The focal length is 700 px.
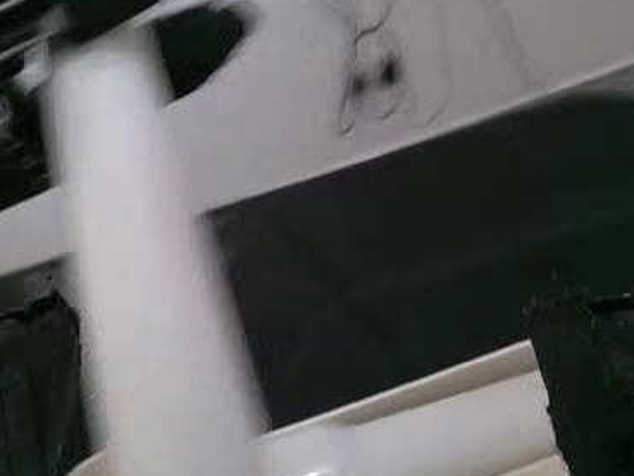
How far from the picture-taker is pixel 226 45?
0.725ft

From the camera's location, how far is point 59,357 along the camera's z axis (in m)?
0.093

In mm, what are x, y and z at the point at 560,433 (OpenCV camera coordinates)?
(33, 26, 98)

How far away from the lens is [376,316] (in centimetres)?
37.5

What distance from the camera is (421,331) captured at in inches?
14.18

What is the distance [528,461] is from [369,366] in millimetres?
102

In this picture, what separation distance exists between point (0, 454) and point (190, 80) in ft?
0.548

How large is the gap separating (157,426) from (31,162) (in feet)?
0.326

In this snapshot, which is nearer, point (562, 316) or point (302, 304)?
point (562, 316)

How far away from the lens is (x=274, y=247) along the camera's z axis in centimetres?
43.7

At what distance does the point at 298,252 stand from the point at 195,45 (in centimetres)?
22.8

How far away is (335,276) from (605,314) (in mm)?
316

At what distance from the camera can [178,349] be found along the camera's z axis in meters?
0.148

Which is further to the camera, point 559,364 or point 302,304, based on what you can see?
point 302,304

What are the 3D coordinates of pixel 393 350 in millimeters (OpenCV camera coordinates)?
(37, 56, 350)

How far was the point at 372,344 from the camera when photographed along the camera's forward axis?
1.171 ft

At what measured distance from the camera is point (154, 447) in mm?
137

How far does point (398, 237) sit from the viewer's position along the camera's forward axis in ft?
1.419

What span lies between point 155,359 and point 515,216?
12.93 inches

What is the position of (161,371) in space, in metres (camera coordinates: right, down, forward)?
(-0.033, 0.028, 0.145)
